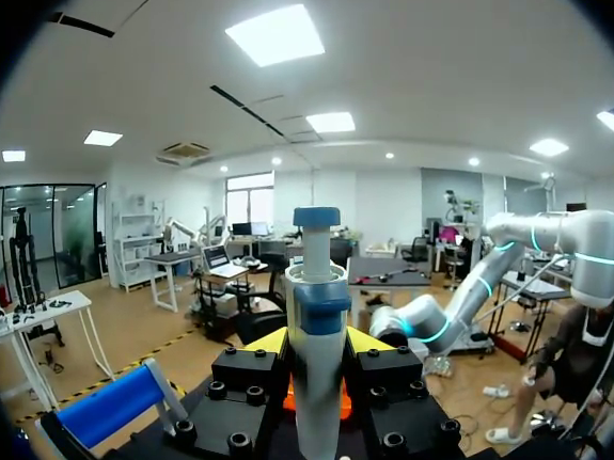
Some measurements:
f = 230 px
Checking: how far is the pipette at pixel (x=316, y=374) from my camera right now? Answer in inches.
Somewhere near 3.4 inches.
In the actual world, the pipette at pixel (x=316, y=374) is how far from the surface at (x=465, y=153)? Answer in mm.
That's roughly 4548 millimetres.
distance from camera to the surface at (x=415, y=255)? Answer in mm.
4399 millimetres.
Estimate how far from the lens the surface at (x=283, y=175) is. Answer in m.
I'd say 5.714 metres.
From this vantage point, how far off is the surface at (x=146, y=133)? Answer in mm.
That's 2551 millimetres.
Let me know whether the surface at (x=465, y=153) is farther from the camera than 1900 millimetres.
yep
